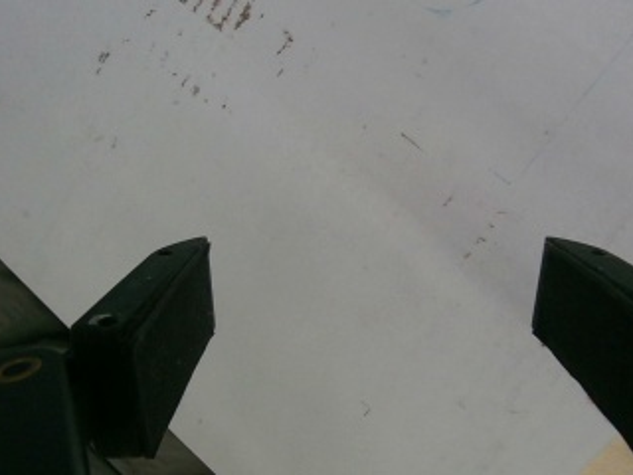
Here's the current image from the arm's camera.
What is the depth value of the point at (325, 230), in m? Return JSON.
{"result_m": 0.255}
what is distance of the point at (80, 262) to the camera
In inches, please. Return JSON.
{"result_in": 11.8}
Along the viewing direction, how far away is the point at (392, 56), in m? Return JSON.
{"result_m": 0.244}
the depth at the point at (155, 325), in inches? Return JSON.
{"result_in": 2.9}
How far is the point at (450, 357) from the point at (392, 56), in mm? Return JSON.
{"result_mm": 173}
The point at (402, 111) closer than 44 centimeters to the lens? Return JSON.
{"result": true}
